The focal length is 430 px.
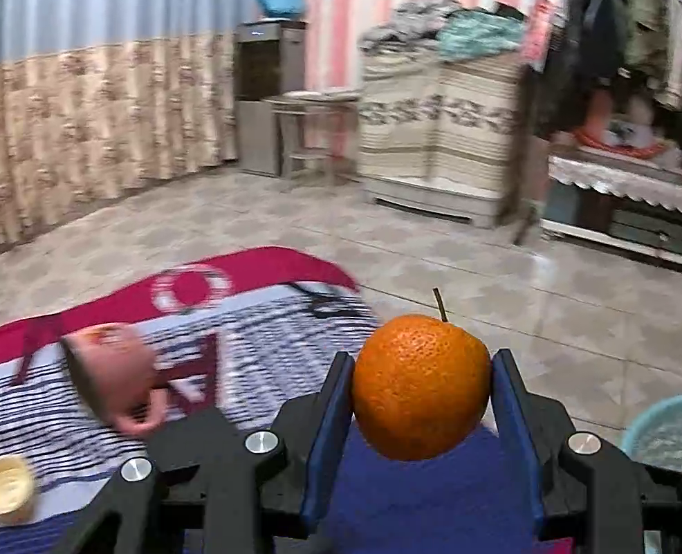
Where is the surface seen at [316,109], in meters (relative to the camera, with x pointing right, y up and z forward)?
(-0.171, 0.985, 2.411)

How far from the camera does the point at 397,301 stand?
138.7 cm

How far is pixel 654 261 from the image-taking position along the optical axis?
1.578m

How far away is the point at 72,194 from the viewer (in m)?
2.063

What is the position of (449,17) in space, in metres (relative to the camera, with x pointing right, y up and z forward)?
(0.455, 1.196, 1.661)

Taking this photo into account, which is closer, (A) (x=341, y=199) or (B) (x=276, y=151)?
(A) (x=341, y=199)

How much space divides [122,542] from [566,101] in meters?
1.806

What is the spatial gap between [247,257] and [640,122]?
201.8 centimetres

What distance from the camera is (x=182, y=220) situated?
2.056 metres

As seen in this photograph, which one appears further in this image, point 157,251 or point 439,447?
point 157,251

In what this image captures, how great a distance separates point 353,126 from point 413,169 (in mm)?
616

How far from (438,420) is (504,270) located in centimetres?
157.9

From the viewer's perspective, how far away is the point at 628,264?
157.1 cm

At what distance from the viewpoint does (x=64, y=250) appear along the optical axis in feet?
5.829

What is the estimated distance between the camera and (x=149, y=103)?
7.386 ft

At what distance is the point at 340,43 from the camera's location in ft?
7.816

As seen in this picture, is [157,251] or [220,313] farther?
[157,251]
